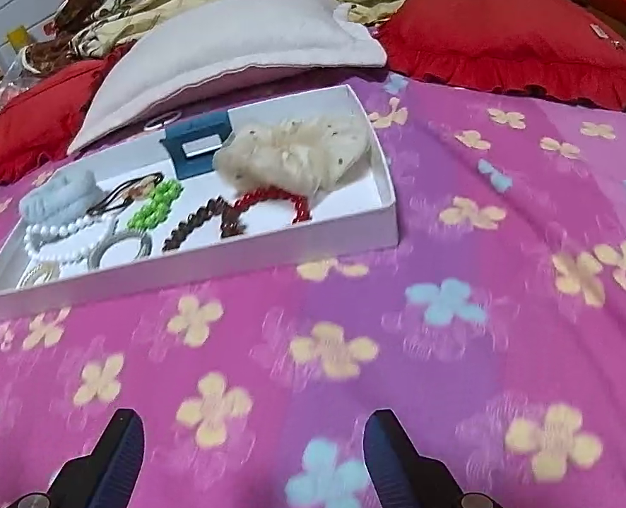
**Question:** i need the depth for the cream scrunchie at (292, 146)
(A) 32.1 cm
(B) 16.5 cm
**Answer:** A

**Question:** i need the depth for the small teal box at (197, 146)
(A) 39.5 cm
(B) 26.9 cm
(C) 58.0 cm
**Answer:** A

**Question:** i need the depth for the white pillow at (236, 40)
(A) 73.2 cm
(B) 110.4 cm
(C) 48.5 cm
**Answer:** C

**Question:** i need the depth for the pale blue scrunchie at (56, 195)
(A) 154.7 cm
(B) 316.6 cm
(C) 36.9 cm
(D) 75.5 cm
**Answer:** C

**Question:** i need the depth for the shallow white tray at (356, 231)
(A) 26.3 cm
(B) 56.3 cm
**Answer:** A

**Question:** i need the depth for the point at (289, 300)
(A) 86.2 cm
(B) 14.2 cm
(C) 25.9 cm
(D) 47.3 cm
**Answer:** C

